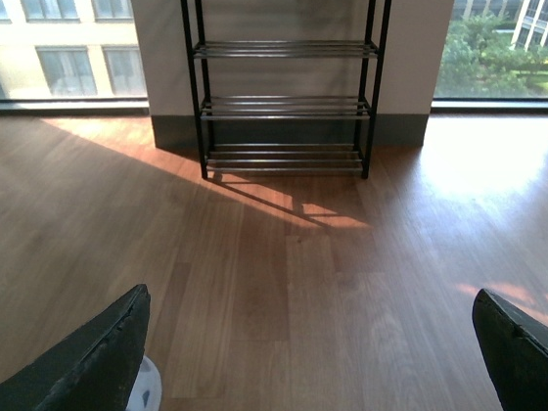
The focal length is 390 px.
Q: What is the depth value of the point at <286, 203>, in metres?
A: The distance from the camera to the point at <286, 203> is 1.098 metres.
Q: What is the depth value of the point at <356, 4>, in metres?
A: The distance from the camera to the point at <356, 4> is 1.174 metres.
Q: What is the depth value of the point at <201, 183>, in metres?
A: The distance from the camera to the point at <201, 183> is 1.199 metres.
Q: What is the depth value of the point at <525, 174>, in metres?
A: The distance from the camera to the point at <525, 174> is 1.244 metres.
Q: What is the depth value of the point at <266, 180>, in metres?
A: The distance from the camera to the point at <266, 180> is 1.217 metres.
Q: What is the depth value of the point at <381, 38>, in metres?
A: The distance from the camera to the point at <381, 38> is 1.112 metres.
